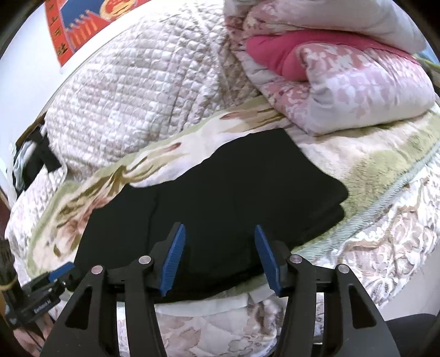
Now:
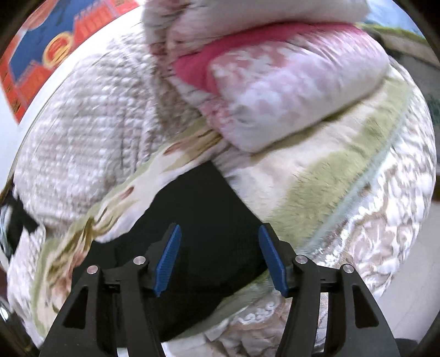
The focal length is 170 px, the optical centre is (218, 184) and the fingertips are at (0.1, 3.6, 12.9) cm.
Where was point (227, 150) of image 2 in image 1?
[291, 128]
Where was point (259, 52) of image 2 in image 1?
[342, 52]
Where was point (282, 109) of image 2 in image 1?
[355, 103]
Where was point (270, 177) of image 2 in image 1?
[336, 154]
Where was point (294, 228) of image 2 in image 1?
[356, 198]
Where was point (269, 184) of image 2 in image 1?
[336, 159]
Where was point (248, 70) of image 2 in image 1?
[334, 62]
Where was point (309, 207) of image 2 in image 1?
[369, 183]
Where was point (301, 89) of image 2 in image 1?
[371, 92]
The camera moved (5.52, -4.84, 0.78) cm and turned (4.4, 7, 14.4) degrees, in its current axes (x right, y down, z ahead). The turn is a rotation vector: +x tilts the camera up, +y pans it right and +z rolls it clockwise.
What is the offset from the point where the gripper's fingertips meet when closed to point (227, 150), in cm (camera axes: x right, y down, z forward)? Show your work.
In image 1: (291, 128)
Lens distortion: too large to triangulate
Depth ≈ 29.3 cm
Right of the camera = (x − centre x) × depth ÷ focal length = (227 − 218) × 29.3 ÷ 170 = 1.6 cm
Down from the camera = (y − centre y) × depth ÷ focal length = (150 − 184) × 29.3 ÷ 170 = -5.9 cm
From the fingertips = (right, down, depth) − fingertips = (1.6, -5.9, 29.3) − (0.1, 3.6, 12.9) = (1.5, -9.5, 16.4) cm
Between the fingers? no
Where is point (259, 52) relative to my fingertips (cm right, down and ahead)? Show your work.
In image 1: (342, 52)
Lens distortion: too large to triangulate
Depth ≈ 15.0 cm
Right of the camera ≈ 4.7 cm
Down from the camera ≈ -15.4 cm
From the fingertips = (right, down, depth) − fingertips = (4.7, -15.4, 15.0) − (0.1, 3.6, 12.9) = (4.6, -19.0, 2.1) cm
Between the fingers? no
